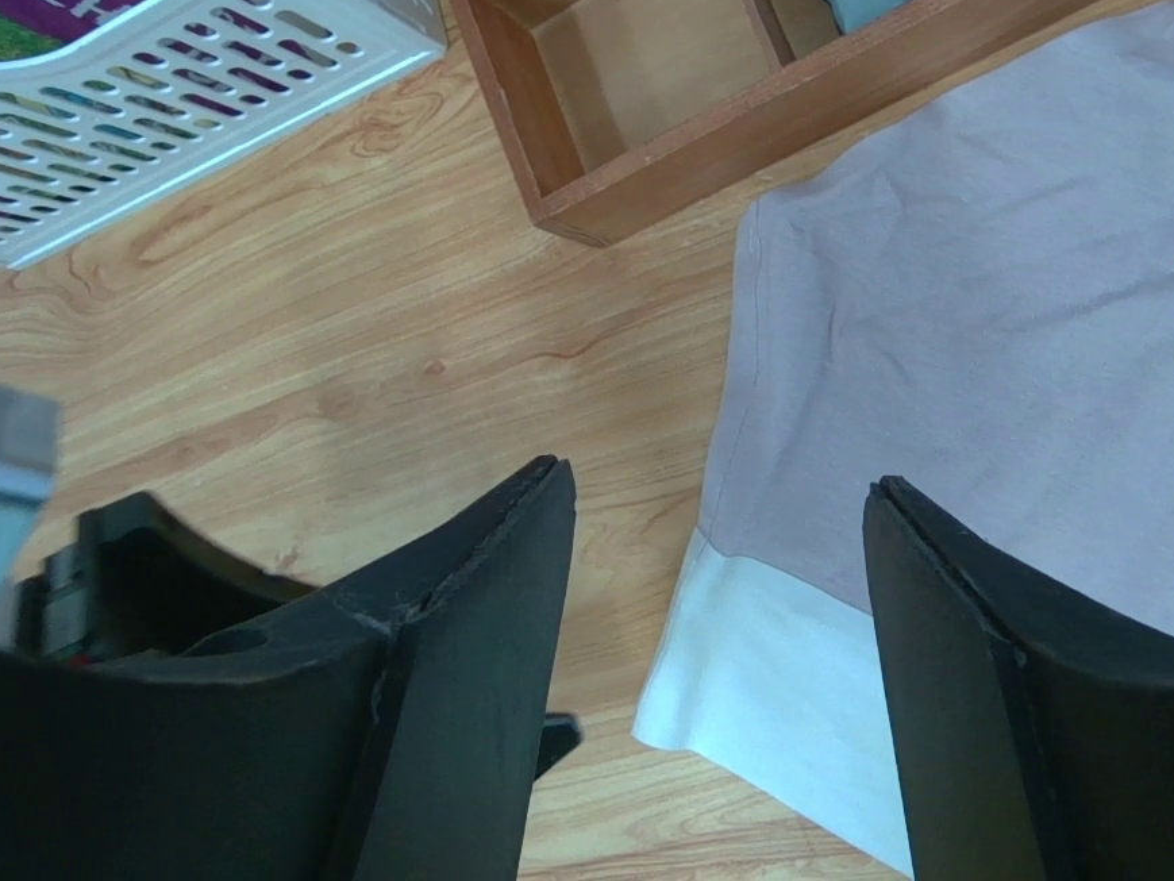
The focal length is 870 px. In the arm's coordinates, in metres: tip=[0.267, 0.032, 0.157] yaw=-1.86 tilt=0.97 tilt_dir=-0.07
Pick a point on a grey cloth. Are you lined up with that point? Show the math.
Grey cloth: at (1170, 301)
Going straight down, the gripper lands at: (858, 463)
Error right in the image ≈ 0.093 m
Error up in the image ≈ 0.048 m
Image right, in the arm's axes = (cos(yaw), sin(yaw)) = (cos(-1.86), sin(-1.86)) = (-0.285, -0.958)
Image up, in the arm's axes = (-sin(yaw), cos(yaw)) = (0.958, -0.285)
Move = error right × image right + error up × image up = 0.093 × (-0.285, -0.958) + 0.048 × (0.958, -0.285) = (0.019, -0.103) m
New position = tip + move = (0.267, 0.032) + (0.019, -0.103) = (0.286, -0.071) m
Length of the move = √(0.019² + (-0.103)²) = 0.105 m
Lined up (within 0.02 m)? 0.105 ≥ 0.02, so no
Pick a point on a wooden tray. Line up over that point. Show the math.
Wooden tray: at (666, 61)
Going straight down, the gripper lands at: (858, 463)
Error right in the image ≈ -0.064 m
Error up in the image ≈ 0.143 m
Image right, in the arm's axes = (cos(yaw), sin(yaw)) = (cos(-1.86), sin(-1.86)) = (-0.285, -0.958)
Image up, in the arm's axes = (-sin(yaw), cos(yaw)) = (0.958, -0.285)
Move = error right × image right + error up × image up = -0.064 × (-0.285, -0.958) + 0.143 × (0.958, -0.285) = (0.155, 0.021) m
New position = tip + move = (0.267, 0.032) + (0.155, 0.021) = (0.422, 0.053) m
Length of the move = √(0.155² + 0.021²) = 0.156 m
Lined up before moving (within 0.02 m)? 0.156 ≥ 0.02, so no
